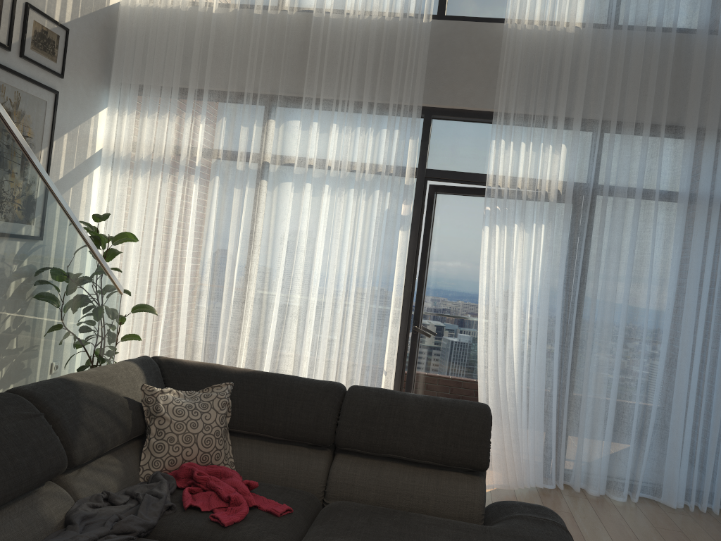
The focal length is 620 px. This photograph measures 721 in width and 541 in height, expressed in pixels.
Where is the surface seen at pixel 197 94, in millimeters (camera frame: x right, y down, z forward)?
(-1193, -1286, 4570)

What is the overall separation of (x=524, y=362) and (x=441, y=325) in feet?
2.63

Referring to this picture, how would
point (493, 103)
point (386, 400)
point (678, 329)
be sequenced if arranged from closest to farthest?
point (386, 400)
point (678, 329)
point (493, 103)

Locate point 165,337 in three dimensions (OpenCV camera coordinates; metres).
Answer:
(-1.40, 0.48, 4.49)

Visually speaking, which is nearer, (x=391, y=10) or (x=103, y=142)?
(x=391, y=10)

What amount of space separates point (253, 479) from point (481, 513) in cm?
93

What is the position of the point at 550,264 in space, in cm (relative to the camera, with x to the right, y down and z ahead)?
(124, -4, 405)

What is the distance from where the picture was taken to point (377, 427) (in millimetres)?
2627

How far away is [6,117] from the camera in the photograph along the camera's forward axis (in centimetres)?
213

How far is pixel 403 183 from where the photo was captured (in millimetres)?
4392

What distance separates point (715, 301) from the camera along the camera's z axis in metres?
3.96

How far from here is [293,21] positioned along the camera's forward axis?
4.47 m

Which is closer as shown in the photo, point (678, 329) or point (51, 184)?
point (51, 184)

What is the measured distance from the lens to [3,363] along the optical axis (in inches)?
89.1

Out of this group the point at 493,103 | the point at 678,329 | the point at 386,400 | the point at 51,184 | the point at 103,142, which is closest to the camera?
the point at 51,184

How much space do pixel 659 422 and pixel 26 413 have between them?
3737 millimetres

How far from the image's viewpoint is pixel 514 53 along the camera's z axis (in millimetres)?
4152

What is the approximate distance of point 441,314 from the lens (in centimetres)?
466

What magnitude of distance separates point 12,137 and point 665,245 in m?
3.75

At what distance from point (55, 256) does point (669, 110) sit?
150 inches

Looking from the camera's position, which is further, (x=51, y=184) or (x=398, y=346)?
(x=398, y=346)

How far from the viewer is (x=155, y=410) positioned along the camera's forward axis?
2478 millimetres

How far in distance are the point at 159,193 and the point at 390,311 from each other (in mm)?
1912
